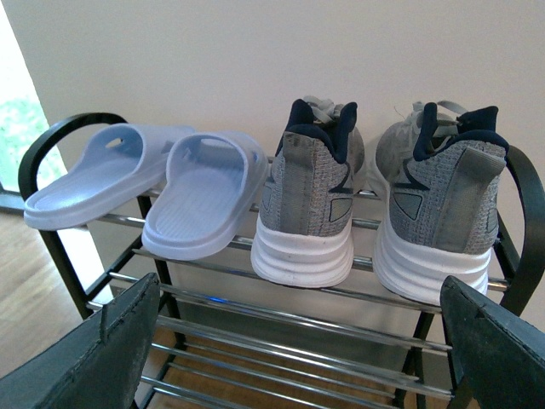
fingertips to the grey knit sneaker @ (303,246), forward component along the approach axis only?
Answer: Approximately 5 inches.
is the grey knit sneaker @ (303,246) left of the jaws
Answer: No.
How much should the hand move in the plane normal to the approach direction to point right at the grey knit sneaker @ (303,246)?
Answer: 1 inch to the right / 3 inches down.
